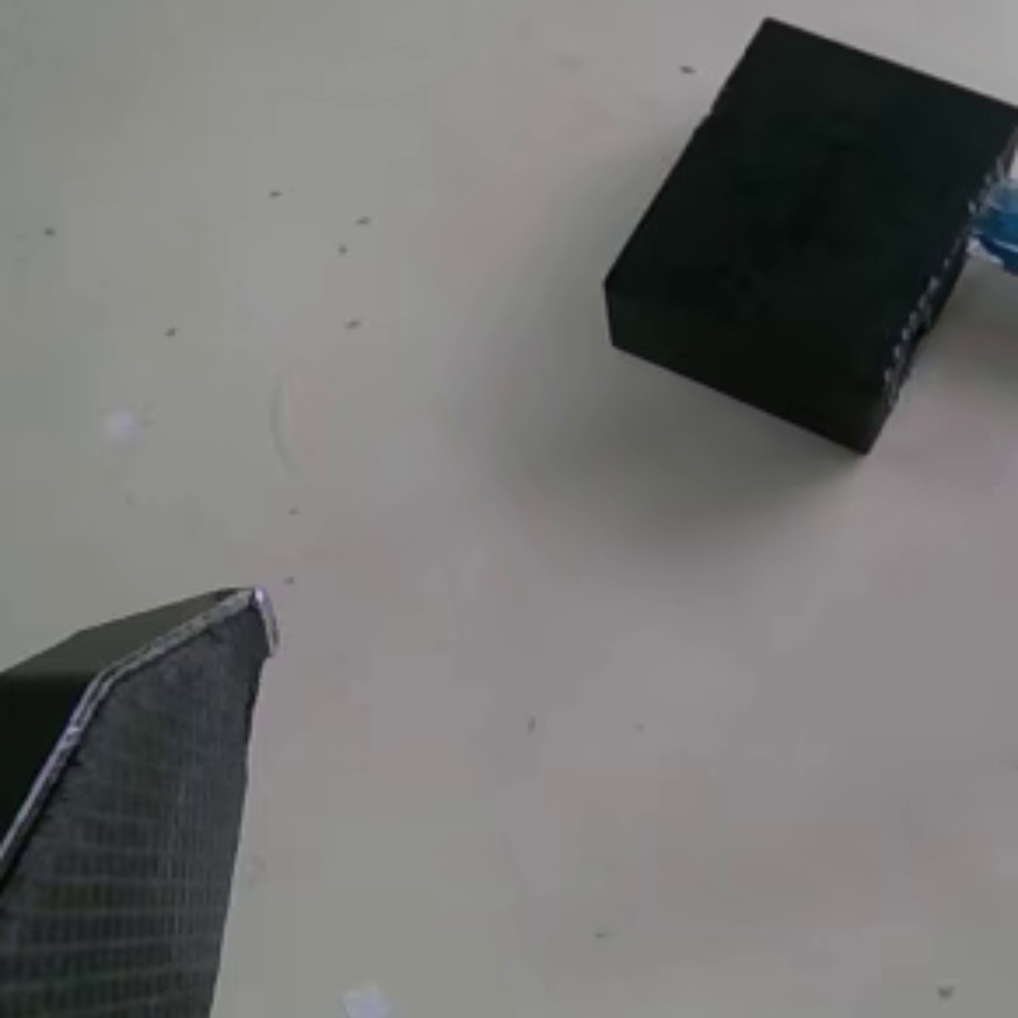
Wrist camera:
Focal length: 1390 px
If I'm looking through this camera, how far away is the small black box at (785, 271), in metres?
The camera is 0.198 m from the small black box at (785, 271).

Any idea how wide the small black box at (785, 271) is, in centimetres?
roughly 4.4 cm

